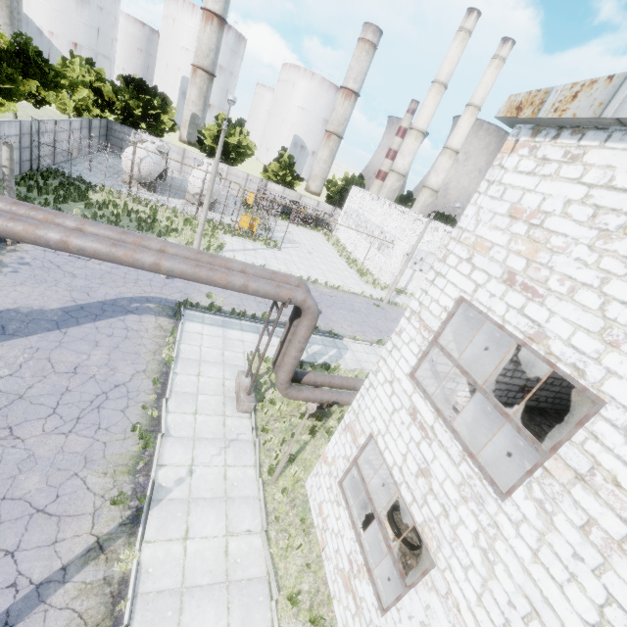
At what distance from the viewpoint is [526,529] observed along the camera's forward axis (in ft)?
14.4

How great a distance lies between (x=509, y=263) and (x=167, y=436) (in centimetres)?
1040

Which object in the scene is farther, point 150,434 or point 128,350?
point 128,350

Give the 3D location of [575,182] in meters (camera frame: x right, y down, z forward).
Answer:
(3.94, -1.97, 4.72)

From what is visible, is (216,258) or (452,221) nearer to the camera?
(216,258)

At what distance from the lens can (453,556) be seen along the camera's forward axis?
5258mm

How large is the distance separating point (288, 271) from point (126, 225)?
1256 cm

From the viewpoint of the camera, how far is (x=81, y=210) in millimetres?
22141

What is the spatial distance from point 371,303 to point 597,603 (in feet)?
83.8

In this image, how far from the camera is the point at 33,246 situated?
635 inches

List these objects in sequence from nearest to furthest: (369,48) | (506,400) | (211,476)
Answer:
(211,476)
(506,400)
(369,48)

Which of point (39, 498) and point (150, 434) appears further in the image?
point (150, 434)

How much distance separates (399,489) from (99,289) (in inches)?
614

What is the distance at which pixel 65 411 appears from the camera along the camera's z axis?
30.8 feet

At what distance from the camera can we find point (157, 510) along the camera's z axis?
8.09 m

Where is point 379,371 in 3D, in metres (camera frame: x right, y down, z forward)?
(1.69, 1.49, 8.03)

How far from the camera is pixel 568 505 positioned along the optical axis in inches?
158

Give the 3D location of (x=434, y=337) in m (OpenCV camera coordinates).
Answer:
(2.57, 0.51, 6.66)

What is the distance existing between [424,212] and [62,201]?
49.0m

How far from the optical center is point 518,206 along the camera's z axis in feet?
18.0

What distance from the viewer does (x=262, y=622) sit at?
7016 mm

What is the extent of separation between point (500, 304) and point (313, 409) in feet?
17.9

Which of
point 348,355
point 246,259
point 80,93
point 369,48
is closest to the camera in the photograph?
point 348,355
